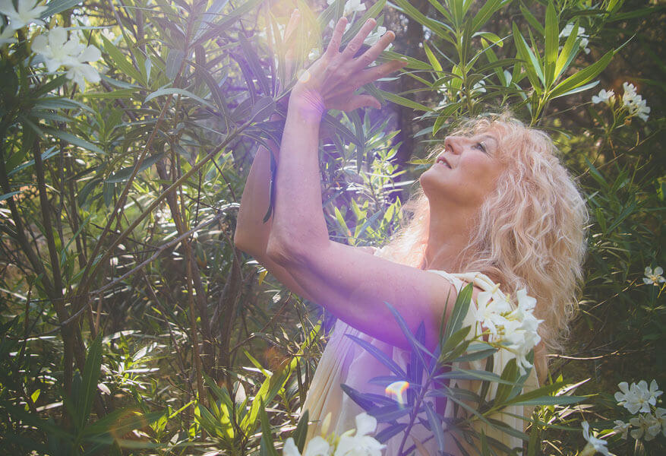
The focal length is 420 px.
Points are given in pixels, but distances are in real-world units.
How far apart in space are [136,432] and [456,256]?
3.30 feet

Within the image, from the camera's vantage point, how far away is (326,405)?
100cm

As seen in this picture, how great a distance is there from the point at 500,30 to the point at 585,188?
0.99 meters

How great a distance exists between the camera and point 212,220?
126 cm

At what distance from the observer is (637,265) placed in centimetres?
174

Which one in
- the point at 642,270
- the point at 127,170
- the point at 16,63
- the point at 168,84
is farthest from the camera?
the point at 642,270

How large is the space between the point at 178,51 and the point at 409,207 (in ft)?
3.58

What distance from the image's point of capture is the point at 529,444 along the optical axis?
0.77 m

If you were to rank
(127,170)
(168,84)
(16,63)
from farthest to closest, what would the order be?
1. (127,170)
2. (168,84)
3. (16,63)

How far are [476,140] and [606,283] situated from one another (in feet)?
3.25

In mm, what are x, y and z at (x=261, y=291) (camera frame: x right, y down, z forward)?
(-398, 353, 2338)

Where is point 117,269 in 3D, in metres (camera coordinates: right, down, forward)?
(-0.98, 0.19, 1.91)

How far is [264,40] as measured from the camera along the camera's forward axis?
2.05 metres

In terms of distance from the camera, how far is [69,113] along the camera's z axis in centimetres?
119

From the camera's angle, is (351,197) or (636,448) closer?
(636,448)

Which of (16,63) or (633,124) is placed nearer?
(16,63)

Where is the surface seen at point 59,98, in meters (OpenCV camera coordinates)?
(-0.43, -0.20, 0.66)

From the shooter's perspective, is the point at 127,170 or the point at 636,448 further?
the point at 636,448

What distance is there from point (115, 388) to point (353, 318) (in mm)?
943

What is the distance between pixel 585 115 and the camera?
231 cm

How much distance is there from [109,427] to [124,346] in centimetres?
83

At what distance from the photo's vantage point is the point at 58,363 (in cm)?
145

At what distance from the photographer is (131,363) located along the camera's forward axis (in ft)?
4.52
